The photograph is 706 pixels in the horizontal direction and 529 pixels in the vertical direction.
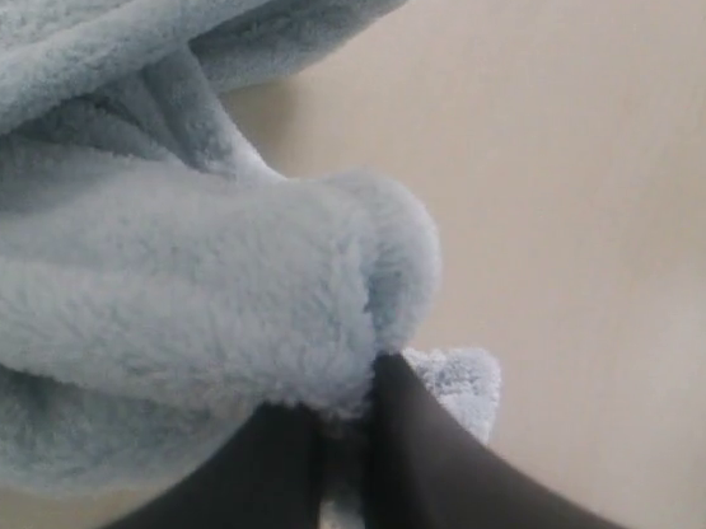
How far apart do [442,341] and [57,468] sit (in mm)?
152

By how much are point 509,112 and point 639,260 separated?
0.090m

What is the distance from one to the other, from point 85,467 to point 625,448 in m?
0.223

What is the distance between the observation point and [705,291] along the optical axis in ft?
0.980

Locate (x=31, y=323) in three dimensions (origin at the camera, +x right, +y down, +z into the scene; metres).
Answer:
(-0.057, 0.010, 0.111)

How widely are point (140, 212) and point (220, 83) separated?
80mm

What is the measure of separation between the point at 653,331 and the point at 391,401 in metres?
0.230

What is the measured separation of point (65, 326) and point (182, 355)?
22 millimetres

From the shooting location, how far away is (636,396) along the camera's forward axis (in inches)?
10.77

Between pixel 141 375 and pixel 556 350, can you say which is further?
pixel 556 350

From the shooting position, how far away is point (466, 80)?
26.5 centimetres

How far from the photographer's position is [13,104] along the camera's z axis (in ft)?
0.402

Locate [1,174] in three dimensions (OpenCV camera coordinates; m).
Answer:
(-0.073, -0.019, 0.130)

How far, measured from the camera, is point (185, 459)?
0.419ft

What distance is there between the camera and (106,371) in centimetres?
11.2

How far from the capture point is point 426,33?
26.1 centimetres

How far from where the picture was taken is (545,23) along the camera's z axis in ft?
0.941

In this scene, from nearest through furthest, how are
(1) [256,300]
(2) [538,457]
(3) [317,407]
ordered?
(3) [317,407]
(1) [256,300]
(2) [538,457]

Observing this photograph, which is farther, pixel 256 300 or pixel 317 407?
pixel 256 300

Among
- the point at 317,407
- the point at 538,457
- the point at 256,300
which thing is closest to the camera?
the point at 317,407

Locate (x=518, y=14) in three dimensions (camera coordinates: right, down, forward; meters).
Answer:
(0.074, -0.112, 0.281)

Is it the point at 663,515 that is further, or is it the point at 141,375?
the point at 663,515

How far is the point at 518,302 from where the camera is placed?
10.16 inches
